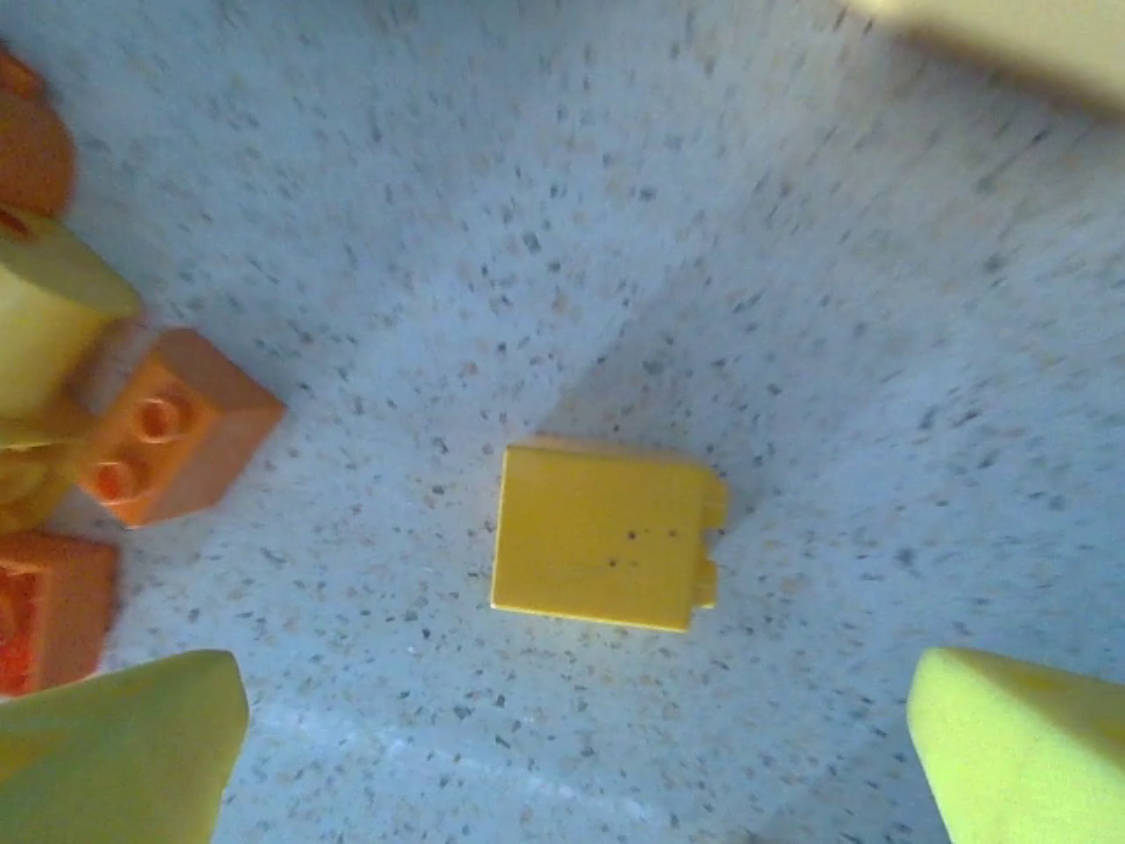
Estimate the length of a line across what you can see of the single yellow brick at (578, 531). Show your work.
True size: about 4.0 cm
Edges: (497, 521), (708, 548)
Size in the image = sqrt((708 - 497)^2 + (548 - 521)^2) = 213 px
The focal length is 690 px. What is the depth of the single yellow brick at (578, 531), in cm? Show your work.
Depth = focal length * true size / size in the image = 690 * 4.0 / 213 = 13.0 cm
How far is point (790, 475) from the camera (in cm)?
15.7
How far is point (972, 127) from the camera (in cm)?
14.9
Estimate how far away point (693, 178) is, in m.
0.155
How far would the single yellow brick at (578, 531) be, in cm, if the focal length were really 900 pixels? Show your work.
Depth = focal length * true size / size in the image = 900 * 4.0 / 213 = 16.9 cm
